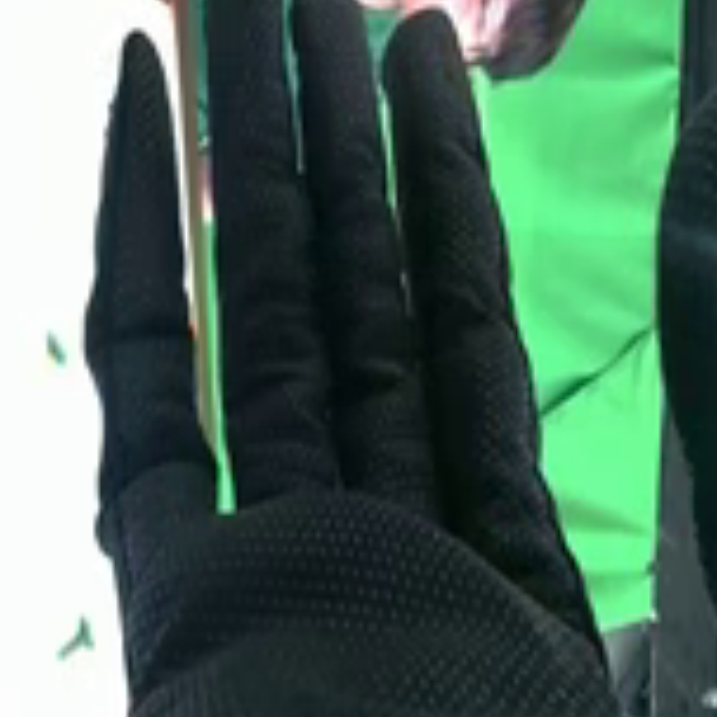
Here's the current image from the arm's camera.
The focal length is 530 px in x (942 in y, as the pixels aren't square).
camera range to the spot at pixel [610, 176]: 102 centimetres
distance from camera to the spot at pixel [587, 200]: 103 centimetres
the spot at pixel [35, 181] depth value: 21 centimetres
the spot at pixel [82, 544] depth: 24 centimetres
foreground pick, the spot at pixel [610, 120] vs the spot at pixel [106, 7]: the spot at pixel [106, 7]
